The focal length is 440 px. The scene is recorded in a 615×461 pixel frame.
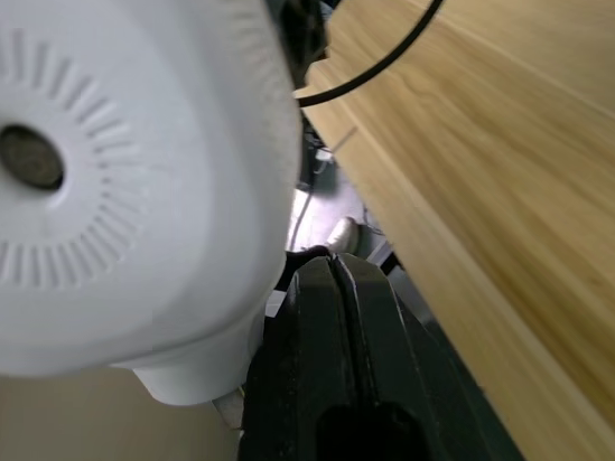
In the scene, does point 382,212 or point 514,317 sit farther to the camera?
point 382,212

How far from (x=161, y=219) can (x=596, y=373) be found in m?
0.297

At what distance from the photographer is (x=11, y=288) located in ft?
0.199

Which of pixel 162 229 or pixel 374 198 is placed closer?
pixel 162 229

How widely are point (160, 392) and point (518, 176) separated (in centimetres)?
34.7

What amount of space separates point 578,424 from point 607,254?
0.355ft

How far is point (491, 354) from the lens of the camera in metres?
0.314

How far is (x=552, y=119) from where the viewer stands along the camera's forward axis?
34.8cm

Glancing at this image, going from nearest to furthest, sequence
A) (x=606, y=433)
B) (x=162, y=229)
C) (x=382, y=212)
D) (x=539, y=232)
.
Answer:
(x=162, y=229)
(x=606, y=433)
(x=539, y=232)
(x=382, y=212)

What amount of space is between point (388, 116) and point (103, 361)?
0.471 m

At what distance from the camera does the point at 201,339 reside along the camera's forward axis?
6.5 cm

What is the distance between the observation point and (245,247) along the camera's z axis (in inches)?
2.42

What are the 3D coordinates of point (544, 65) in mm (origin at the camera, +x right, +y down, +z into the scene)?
(201, -140, 368)

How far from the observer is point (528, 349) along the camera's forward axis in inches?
11.75

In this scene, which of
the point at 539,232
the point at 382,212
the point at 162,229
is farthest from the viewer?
the point at 382,212

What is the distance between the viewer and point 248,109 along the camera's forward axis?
0.198 feet

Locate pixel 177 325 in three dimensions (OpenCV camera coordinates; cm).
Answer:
(-1.8, 1.3, 6.2)

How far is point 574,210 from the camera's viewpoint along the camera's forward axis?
312mm

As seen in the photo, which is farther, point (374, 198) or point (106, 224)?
point (374, 198)

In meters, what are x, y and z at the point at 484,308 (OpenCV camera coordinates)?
(0.133, 0.059, 0.331)

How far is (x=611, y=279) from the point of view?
0.914ft
